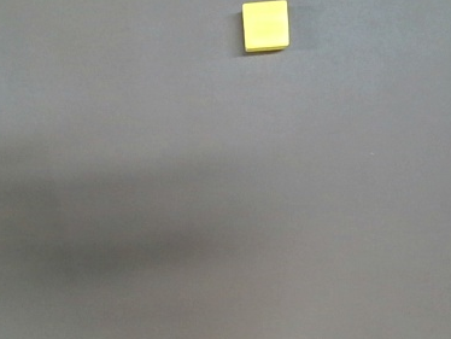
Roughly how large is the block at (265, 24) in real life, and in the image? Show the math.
Physical span ~ 5.4 cm
Opposite edges: (264, 0), (267, 51)
Span in the image = sqrt((267 - 264)**2 + (51 - 0)**2) = 51 px
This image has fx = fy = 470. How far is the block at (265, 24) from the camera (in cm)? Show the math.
Depth = focal length * physical span / span in the image = 470 * 5.4 / 51 = 49.8 cm
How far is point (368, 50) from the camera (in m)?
0.562
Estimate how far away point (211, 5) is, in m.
0.553
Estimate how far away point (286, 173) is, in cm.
59.6
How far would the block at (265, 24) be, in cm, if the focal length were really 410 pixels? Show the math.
Depth = focal length * physical span / span in the image = 410 * 5.4 / 51 = 43.4 cm
